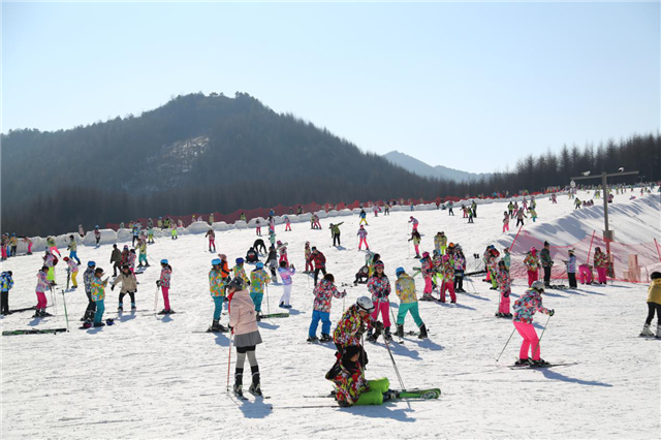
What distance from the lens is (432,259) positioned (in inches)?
602

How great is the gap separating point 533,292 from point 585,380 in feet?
4.86

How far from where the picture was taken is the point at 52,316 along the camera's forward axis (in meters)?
14.9

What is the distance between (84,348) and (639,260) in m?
25.1

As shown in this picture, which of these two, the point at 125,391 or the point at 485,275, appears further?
the point at 485,275

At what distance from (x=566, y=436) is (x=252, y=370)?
3918 mm

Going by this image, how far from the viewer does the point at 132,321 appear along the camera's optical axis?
13.5 m

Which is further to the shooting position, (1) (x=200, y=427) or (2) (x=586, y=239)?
(2) (x=586, y=239)

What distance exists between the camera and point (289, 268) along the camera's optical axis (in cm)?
1447

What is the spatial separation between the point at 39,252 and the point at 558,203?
143 feet

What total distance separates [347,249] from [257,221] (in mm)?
8578

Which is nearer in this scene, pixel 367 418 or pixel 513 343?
pixel 367 418

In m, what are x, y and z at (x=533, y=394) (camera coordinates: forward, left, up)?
(6.83, -2.72, -2.33)

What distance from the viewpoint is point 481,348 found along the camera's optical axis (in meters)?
9.73

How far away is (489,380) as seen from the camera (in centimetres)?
760

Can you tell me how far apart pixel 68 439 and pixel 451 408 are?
174 inches

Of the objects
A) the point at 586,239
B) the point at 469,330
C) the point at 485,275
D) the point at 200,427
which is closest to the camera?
the point at 200,427

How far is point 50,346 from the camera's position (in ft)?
35.7

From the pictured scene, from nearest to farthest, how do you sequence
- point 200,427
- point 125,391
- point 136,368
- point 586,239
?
point 200,427 < point 125,391 < point 136,368 < point 586,239

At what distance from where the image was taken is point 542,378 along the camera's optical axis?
7.61 metres

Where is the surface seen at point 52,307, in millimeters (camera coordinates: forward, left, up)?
(16688, 9111, -2857)

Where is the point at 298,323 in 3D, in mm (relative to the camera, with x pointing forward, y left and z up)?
(12555, 776, -2556)

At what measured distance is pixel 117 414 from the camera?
6.46 metres
